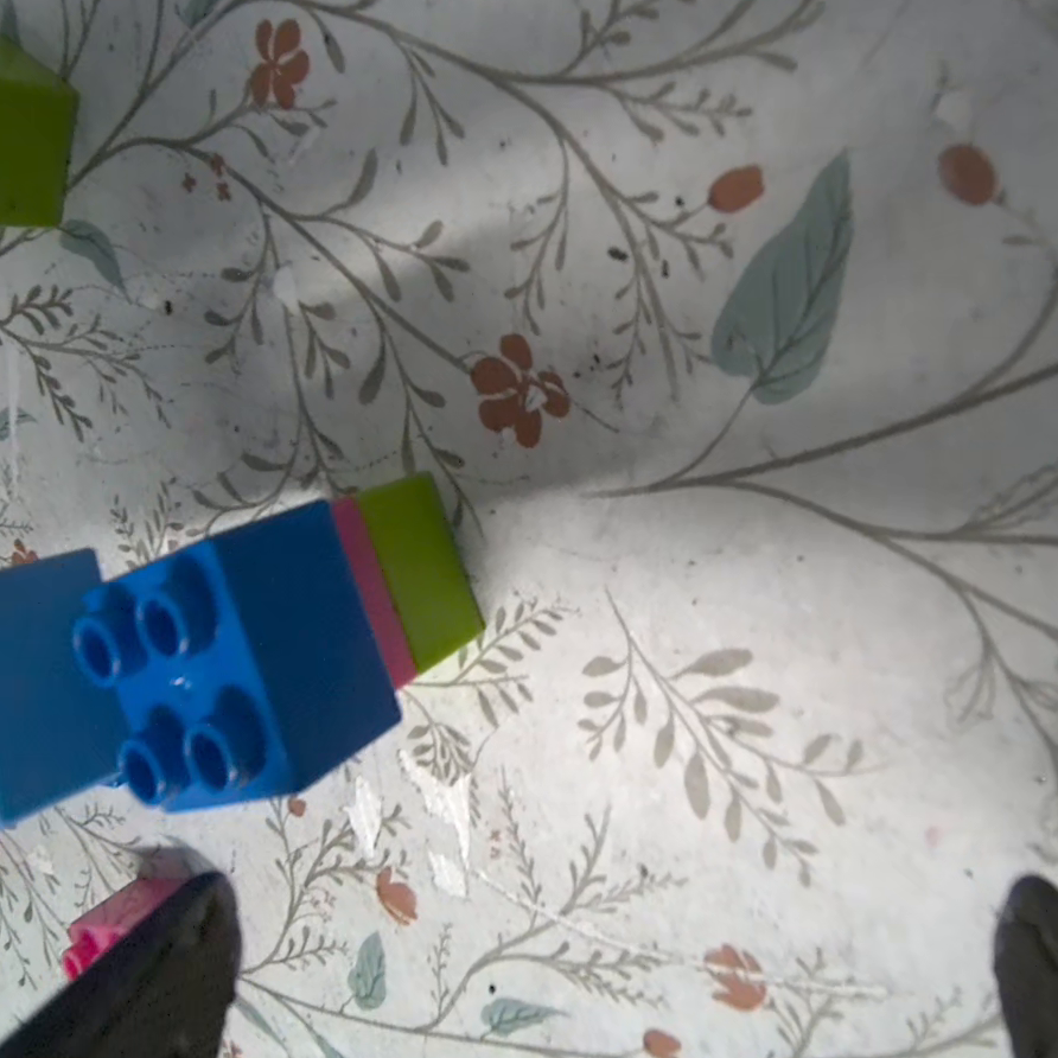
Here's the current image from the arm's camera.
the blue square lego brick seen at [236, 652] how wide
3.4 centimetres
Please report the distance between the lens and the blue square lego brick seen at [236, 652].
9.8 centimetres
